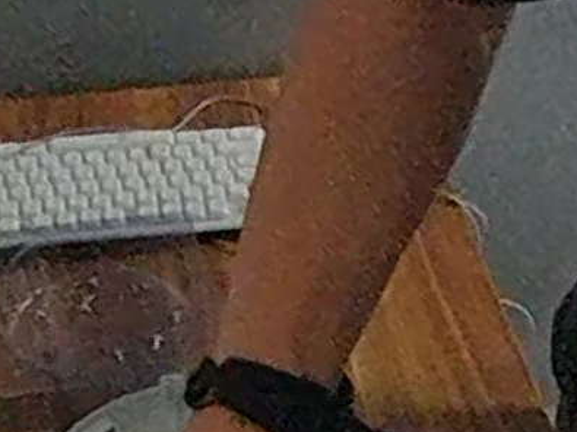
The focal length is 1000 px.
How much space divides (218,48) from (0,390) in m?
0.420

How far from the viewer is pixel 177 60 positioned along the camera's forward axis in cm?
98.3

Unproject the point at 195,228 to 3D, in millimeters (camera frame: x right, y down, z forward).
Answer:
(-78, 11, 835)

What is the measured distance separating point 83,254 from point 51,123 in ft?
0.768

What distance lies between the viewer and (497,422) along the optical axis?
0.428 meters

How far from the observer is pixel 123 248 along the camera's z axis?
0.824 m

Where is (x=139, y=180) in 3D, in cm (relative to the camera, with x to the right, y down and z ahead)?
(-12.8, -3.0, 86.5)

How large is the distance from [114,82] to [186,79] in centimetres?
7.1

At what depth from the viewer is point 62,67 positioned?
3.165ft

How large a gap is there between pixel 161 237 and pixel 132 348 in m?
0.115

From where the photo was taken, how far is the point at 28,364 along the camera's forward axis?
2.446ft

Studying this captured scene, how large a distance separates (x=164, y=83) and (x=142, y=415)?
0.420 metres

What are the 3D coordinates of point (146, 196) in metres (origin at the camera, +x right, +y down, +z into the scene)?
(-0.120, -0.016, 0.852)

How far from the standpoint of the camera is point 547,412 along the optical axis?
1.400 feet

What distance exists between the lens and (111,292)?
31.34 inches

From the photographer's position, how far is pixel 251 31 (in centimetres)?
99.9

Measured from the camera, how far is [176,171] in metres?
0.875
